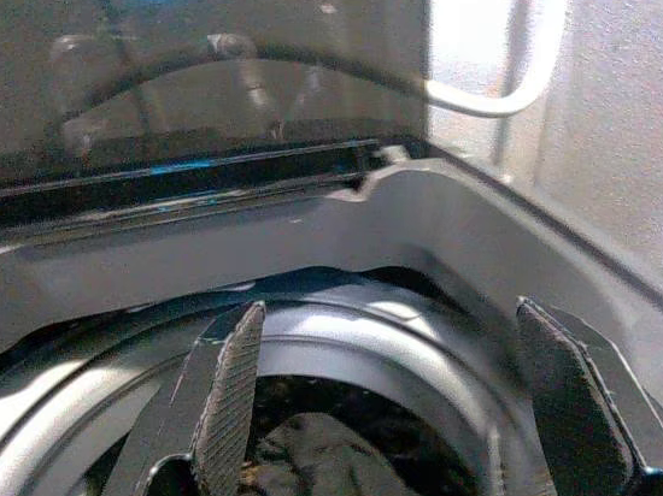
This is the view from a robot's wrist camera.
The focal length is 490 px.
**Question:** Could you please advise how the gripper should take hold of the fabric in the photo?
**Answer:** Reach down and pinch a fold

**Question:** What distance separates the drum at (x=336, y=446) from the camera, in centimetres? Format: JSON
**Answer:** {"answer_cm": 44.0}

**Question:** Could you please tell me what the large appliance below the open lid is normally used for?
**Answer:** It is normally used for washing clothes and other laundry.

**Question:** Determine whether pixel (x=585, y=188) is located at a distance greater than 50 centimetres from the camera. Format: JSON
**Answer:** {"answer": true}

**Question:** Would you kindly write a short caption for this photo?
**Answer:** Gripper reaching into a top-loading washing machine

